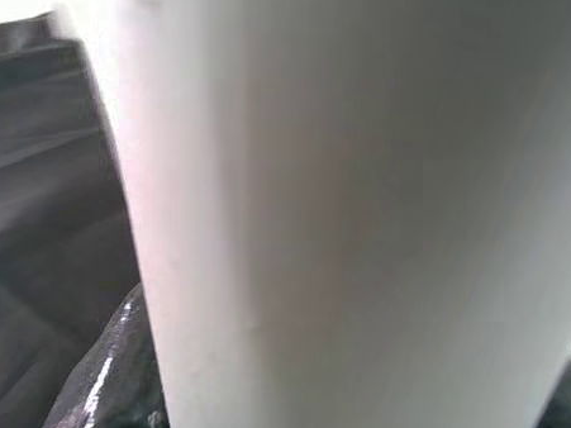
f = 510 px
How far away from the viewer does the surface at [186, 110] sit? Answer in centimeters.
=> 4.7 centimeters
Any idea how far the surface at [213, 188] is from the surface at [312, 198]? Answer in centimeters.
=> 1.0 centimeters
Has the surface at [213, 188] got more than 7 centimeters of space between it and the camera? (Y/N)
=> N
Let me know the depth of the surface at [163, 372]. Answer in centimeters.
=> 5.8 centimeters
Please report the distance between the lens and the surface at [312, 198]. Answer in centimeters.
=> 4.7 centimeters
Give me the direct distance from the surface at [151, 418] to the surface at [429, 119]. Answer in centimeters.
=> 4.3 centimeters
